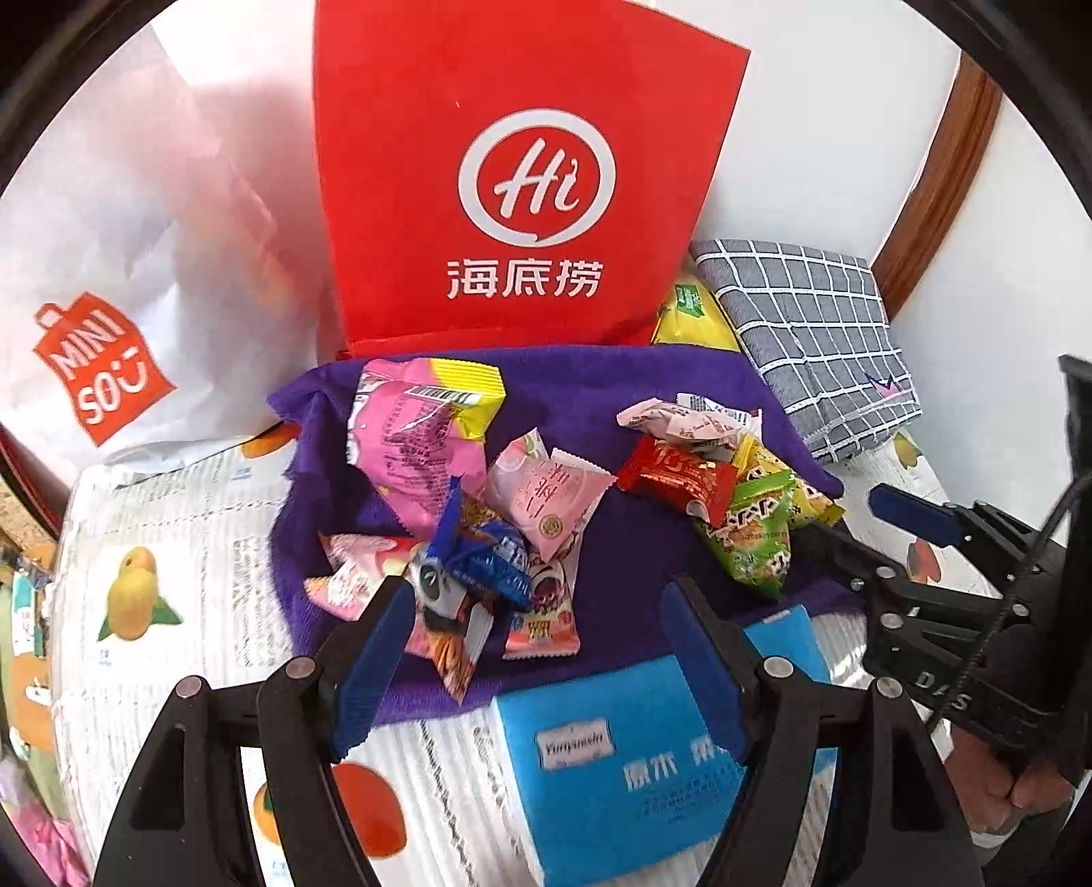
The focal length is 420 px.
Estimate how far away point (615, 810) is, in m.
0.112
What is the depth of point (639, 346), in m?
0.300
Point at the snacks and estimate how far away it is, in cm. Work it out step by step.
Pixel: (540, 505)
Edges: (495, 460), (584, 522)
Size in the image = √((584 - 495)² + (522 - 460)²) = 108 px
Physical size ≈ 5.8 cm
Depth = focal length · physical size / size in the image = 420 · 5.8 / 108 = 22.6 cm
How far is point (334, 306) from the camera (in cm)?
26.8
